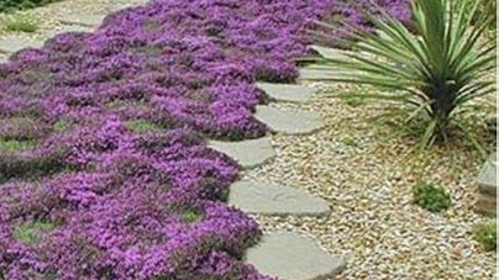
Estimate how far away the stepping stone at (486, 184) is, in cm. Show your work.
Edge pixels: (492, 152), (490, 216)
Real size ≈ 24.0 cm
Apparent size = √((492 - 490)² + (216 - 152)²) = 64 px
Focal length ≈ 850 px
Depth = focal length · real size / apparent size = 850 · 24.0 / 64 = 318.8 cm
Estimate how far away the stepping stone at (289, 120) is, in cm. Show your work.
Edge pixels: (256, 118), (323, 123)
Real size ≈ 32.2 cm
Apparent size = √((323 - 256)² + (123 - 118)²) = 67 px
Depth = focal length · real size / apparent size = 850 · 32.2 / 67 = 408.5 cm
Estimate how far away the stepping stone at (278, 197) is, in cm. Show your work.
Edge pixels: (229, 194), (329, 206)
Real size ≈ 37.6 cm
Apparent size = √((329 - 229)² + (206 - 194)²) = 101 px
Depth = focal length · real size / apparent size = 850 · 37.6 / 101 = 316.4 cm
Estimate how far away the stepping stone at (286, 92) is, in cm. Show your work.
Edge pixels: (258, 86), (315, 90)
Real size ≈ 30.6 cm
Apparent size = √((315 - 258)² + (90 - 86)²) = 57 px
Depth = focal length · real size / apparent size = 850 · 30.6 / 57 = 456.3 cm
